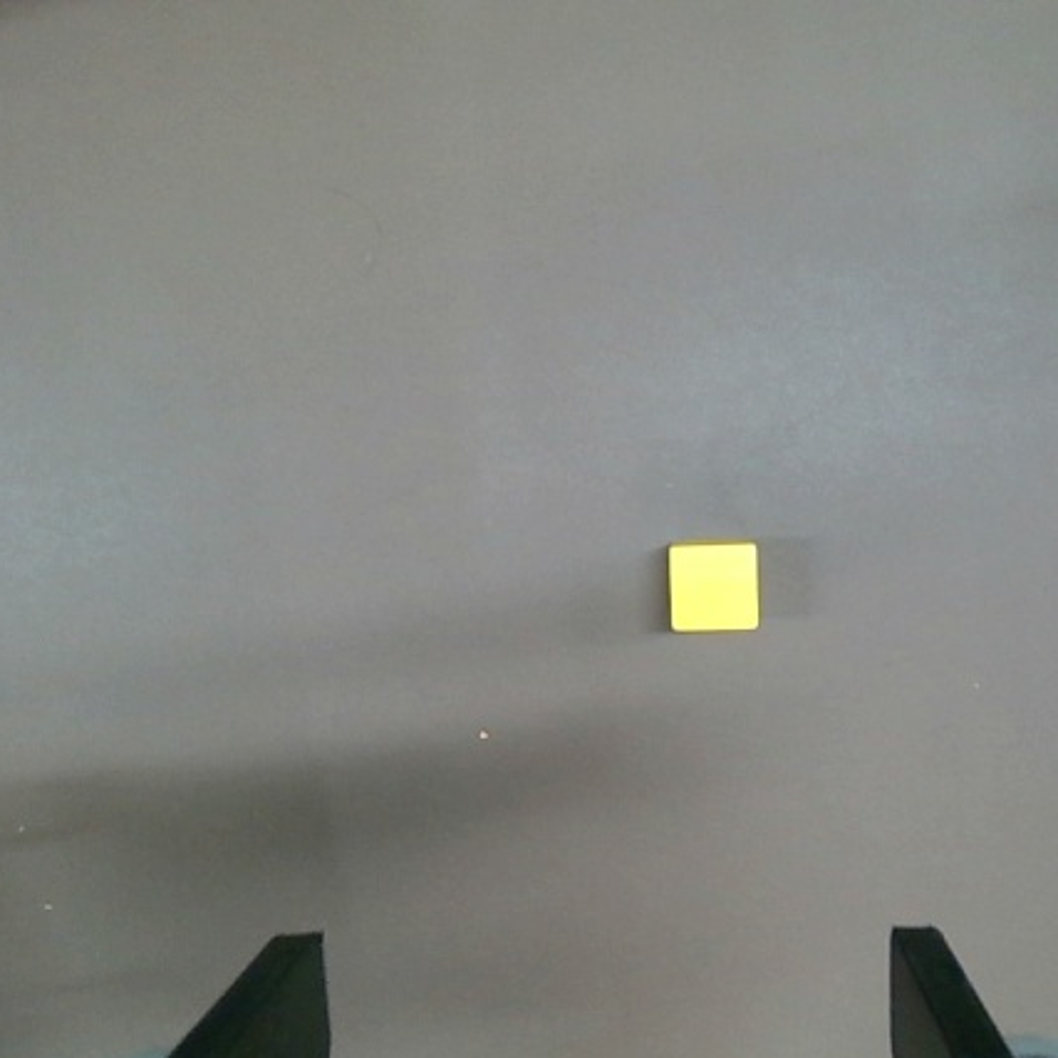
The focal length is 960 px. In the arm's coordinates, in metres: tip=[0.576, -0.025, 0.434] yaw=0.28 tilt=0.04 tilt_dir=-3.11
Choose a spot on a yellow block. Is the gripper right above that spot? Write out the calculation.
Yellow block: at (712, 576)
Where the gripper would land: (676, 627)
Error right in the picture ≈ 0.021 m
Error up in the picture ≈ 0.030 m
Picture right, in the arm's axes = (cos(yaw), sin(yaw)) = (cos(0.28), sin(0.28)) = (0.961, 0.276)
Picture up, in the arm's axes = (-sin(yaw), cos(yaw)) = (-0.276, 0.961)
Move = error right * picture right + error up * picture up = 0.021 * (0.961, 0.276) + 0.030 * (-0.276, 0.961) = (0.012, 0.035) m
Goal = tip + move = (0.576, -0.025) + (0.012, 0.035) = (0.588, 0.010) m
Distance to move = sqrt(0.012^2 + 0.035^2) = 0.037 m
Lined up (within 0.02 m)? 0.037 >= 0.02, so no
